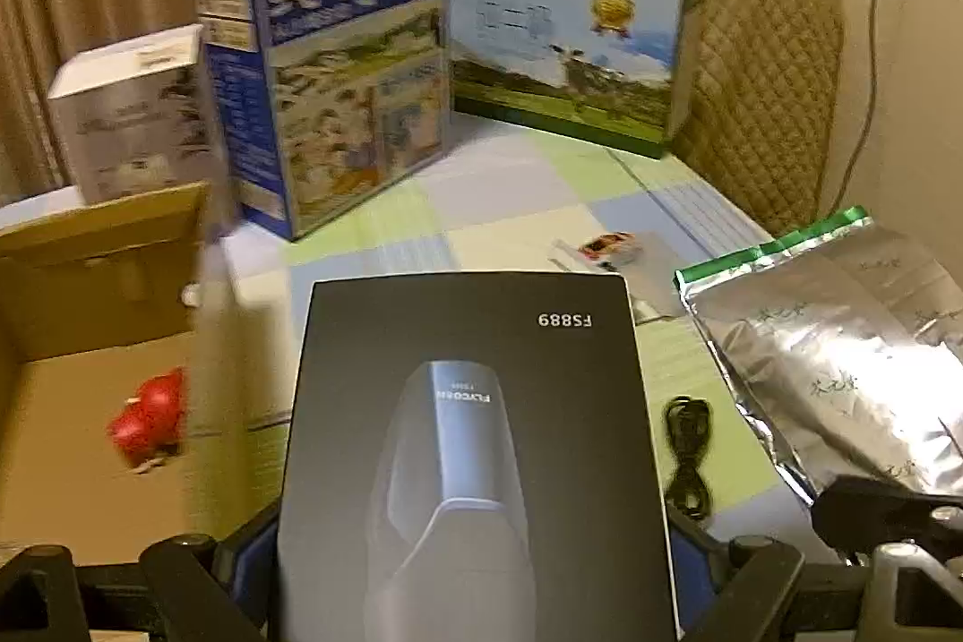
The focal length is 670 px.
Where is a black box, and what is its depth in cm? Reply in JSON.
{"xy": [474, 524], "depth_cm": 11.5}
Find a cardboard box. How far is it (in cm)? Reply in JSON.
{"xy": [579, 43], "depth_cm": 67.7}
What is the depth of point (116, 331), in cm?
48.9
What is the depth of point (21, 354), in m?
0.48
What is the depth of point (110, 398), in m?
0.46
